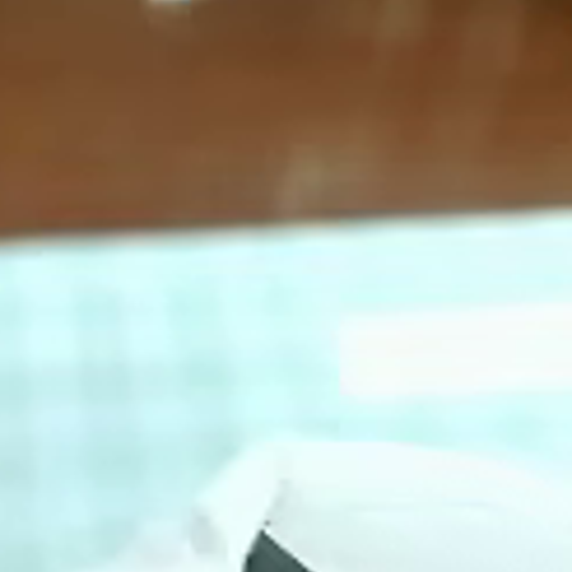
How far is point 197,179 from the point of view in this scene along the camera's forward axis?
100.2 centimetres

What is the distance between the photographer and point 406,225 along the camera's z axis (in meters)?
0.99

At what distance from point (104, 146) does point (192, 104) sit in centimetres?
10.3

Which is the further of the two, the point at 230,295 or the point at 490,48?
the point at 490,48

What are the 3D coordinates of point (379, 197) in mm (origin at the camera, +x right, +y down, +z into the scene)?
(82, -78, 1012)

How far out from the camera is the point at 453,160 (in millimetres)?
1057

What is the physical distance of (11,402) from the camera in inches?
31.89

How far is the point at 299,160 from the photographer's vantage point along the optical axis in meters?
1.03

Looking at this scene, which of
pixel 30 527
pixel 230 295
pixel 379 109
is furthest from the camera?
pixel 379 109

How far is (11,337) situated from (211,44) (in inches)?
16.58

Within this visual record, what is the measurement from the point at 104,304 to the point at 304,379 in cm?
17.1

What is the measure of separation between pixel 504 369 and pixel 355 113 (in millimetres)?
323

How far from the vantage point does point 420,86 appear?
1129mm

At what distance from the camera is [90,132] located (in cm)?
102.8

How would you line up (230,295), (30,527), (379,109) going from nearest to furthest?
(30,527)
(230,295)
(379,109)

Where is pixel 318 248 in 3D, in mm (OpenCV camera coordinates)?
(27, -31, 959)

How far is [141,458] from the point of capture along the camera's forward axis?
0.79m

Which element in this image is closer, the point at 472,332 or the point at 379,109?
the point at 472,332

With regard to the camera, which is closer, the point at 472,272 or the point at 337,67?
the point at 472,272

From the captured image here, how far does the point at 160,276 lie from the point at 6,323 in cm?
13.1

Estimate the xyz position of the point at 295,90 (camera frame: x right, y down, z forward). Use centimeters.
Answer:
(0.8, -18.8, 110.2)

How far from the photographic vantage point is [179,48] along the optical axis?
1128mm

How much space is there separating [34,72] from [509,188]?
45.9 cm
